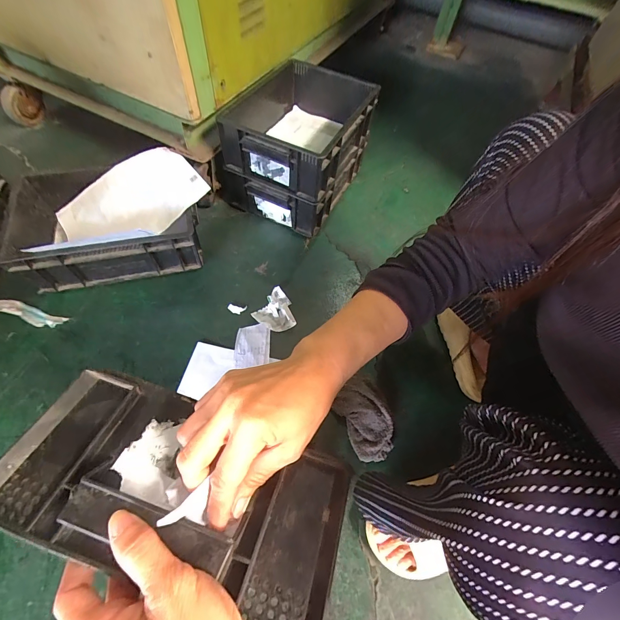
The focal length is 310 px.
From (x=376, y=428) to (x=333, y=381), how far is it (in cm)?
36.1

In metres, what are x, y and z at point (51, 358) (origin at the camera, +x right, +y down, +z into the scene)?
(-0.491, 0.091, 0.593)

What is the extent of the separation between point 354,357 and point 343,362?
0.011 meters

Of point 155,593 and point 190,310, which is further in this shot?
point 190,310

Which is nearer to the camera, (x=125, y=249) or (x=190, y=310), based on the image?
(x=125, y=249)

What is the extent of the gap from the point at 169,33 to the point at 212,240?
1.232 ft

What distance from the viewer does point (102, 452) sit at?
230 mm

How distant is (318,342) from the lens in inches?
10.03

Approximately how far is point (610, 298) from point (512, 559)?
0.152 m

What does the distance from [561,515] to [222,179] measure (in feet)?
2.721

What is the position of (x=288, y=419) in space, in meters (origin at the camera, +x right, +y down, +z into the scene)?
(-0.014, 0.071, 0.202)

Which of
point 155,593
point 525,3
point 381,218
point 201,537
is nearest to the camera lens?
point 155,593

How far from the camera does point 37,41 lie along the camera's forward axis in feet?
2.094

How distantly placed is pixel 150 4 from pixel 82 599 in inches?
26.83

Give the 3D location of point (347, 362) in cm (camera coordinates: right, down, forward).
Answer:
(2.9, 4.1, 24.3)

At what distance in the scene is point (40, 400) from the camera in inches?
21.65

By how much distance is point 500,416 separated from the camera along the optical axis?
0.747ft

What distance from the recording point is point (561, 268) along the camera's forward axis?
0.705ft

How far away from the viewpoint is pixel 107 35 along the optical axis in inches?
21.71

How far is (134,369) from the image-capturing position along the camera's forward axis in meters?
0.581

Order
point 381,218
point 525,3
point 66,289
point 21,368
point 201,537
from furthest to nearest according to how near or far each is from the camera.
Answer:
1. point 525,3
2. point 381,218
3. point 66,289
4. point 21,368
5. point 201,537

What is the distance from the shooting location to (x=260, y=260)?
29.01 inches

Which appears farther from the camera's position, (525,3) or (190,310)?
(525,3)
